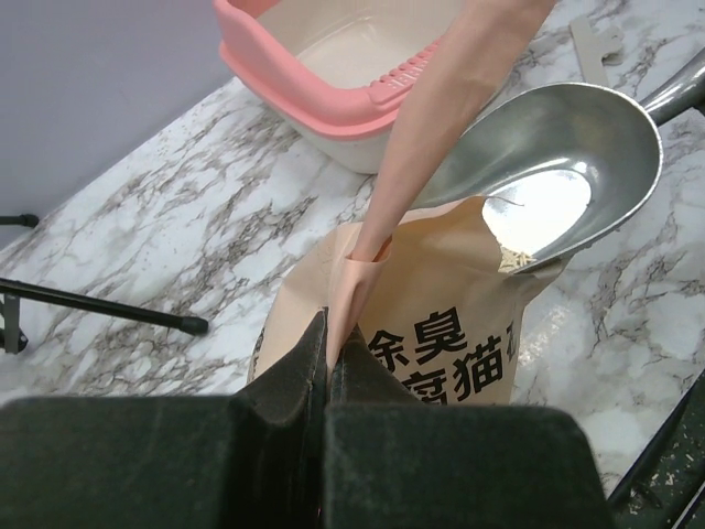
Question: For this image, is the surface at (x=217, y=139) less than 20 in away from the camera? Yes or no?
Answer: No.

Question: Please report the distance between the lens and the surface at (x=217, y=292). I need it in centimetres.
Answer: 45.7

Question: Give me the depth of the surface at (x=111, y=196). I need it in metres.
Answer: 0.601

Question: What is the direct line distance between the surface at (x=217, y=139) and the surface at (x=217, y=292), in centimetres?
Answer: 26.2

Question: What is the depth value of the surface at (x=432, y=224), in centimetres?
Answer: 15.5

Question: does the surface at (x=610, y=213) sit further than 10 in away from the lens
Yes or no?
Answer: No.

